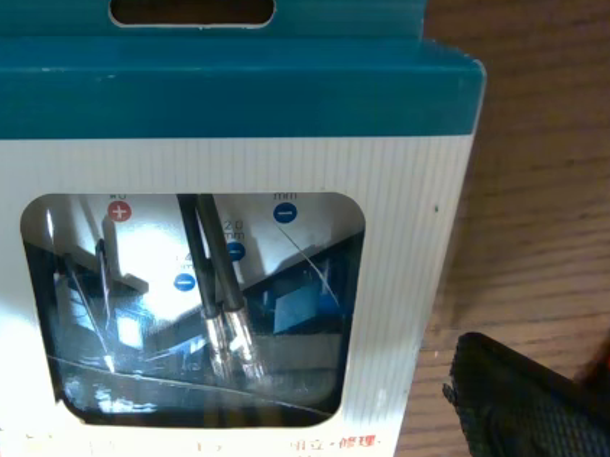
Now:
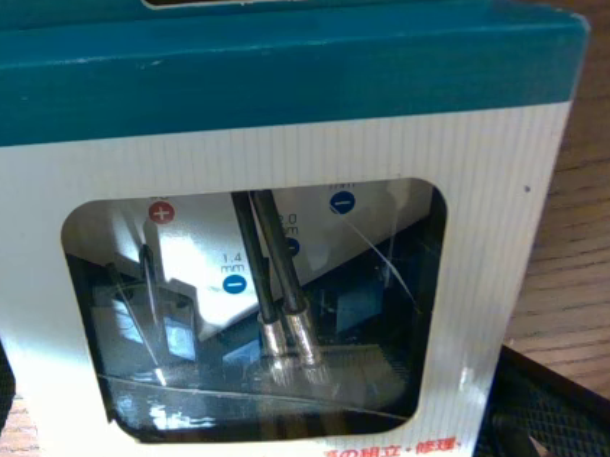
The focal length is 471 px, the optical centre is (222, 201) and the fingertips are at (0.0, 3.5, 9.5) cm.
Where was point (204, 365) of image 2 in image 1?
[148, 353]
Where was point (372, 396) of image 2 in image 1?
[301, 393]
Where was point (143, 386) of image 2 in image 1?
[90, 370]
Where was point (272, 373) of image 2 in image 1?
[212, 366]
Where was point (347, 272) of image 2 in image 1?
[286, 277]
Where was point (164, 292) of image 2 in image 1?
[117, 285]
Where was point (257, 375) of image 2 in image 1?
[195, 366]
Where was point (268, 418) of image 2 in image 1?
[210, 407]
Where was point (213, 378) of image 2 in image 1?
[155, 366]
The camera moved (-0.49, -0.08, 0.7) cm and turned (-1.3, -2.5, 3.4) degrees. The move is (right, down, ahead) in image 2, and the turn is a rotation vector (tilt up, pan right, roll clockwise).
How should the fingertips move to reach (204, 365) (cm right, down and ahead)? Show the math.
In image 1: (148, 353)
Lens distortion: small
With the camera's turn undone = (148, 353) rotated by (1.3, 2.5, -3.4) degrees = (178, 344)
Disparity in x = 178 - 204 = -26 px
Pixels from centre = 178 - 222 = -44 px
Depth = (focal length * move right - pixels from centre * move ahead) / disparity = (471 * (-0.49) - (-44) * 0.7) / (-26) = (-230.79 - (-30.8)) / (-26) = -199.99 / (-26) = 7.7 cm
Right of the camera = (x - centre x) * depth / focal length = (204 - 222) * 7.7 / 471 = -0.3 cm
Down from the camera = (y - centre y) * depth / focal length = (365 - 201) * 7.7 / 471 = 2.7 cm
From the fingertips = (right, down, depth) - fingertips = (-0.3, 2.7, 7.7) - (0.0, 3.5, 9.5) = (-0.3, -0.8, -1.8) cm
Would the fingertips close on that exact spot? maybe
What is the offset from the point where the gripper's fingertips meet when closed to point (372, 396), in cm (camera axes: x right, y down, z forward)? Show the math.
In image 1: (301, 393)
Lens distortion: small
With the camera's turn undone = (301, 393) rotated by (1.3, 2.5, -3.4) degrees = (332, 377)
Disparity in x = 332 - 372 = -40 px
Pixels from centre = 332 - 222 = 110 px
Depth = (focal length * move right - pixels from centre * move ahead) / disparity = (471 * (-0.49) - 110 * 0.7) / (-40) = (-230.79 - 77) / (-40) = -307.79 / (-40) = 7.7 cm
Right of the camera = (x - centre x) * depth / focal length = (372 - 222) * 7.7 / 471 = 2.5 cm
Down from the camera = (y - centre y) * depth / focal length = (396 - 201) * 7.7 / 471 = 3.2 cm
From the fingertips = (right, down, depth) - fingertips = (2.5, 3.2, 7.7) - (0.0, 3.5, 9.5) = (2.5, -0.3, -1.8) cm
Would the fingertips close on that exact spot? maybe
